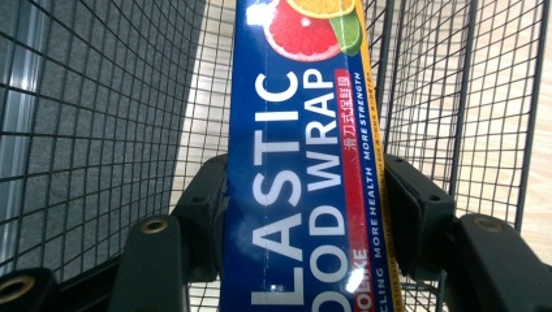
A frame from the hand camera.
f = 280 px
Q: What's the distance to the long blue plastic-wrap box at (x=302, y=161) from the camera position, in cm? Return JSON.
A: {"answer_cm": 8.7}
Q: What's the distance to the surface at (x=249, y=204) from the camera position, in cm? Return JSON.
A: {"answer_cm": 8.5}
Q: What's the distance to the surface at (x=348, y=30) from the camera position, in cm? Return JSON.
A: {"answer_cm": 10.2}
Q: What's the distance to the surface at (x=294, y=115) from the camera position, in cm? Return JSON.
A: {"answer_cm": 9.1}
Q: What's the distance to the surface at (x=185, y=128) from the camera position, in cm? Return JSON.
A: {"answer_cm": 29.2}
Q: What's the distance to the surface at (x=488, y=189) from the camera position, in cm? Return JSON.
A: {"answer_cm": 31.4}
